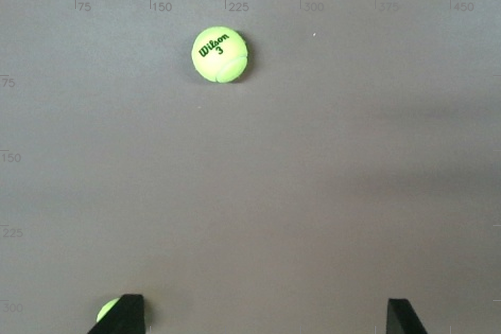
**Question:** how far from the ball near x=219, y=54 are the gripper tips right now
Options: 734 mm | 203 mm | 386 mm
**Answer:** 386 mm

